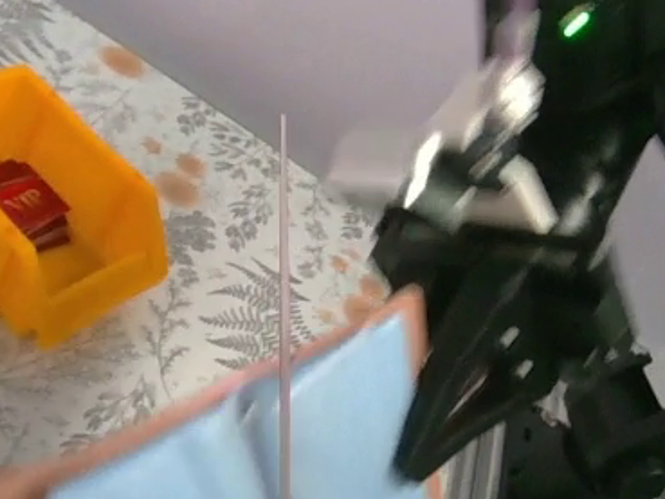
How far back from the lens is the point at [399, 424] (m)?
0.291m
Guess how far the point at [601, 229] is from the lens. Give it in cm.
33.3cm
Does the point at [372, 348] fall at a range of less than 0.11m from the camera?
no
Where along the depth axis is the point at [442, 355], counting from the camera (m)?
0.295m
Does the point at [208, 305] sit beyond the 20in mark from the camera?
yes
